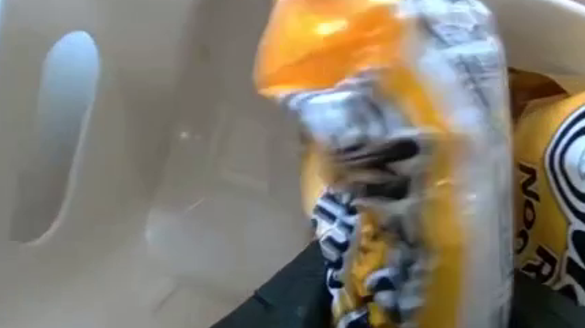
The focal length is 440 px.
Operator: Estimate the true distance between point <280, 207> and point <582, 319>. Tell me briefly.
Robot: The estimated distance from point <582, 319> to point <280, 207> is 12 cm.
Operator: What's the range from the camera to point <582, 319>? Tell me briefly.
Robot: The camera sees point <582, 319> at a depth of 6 cm.
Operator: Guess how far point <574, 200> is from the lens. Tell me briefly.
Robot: From where the picture was taken, point <574, 200> is about 8 cm away.
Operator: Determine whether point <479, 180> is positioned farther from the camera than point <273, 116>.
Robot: no
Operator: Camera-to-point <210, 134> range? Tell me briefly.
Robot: The range from the camera to point <210, 134> is 17 cm.
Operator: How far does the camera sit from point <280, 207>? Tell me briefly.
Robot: In this image, the depth of point <280, 207> is roughly 17 cm.
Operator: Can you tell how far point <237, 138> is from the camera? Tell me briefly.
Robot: Point <237, 138> has a depth from the camera of 17 cm.
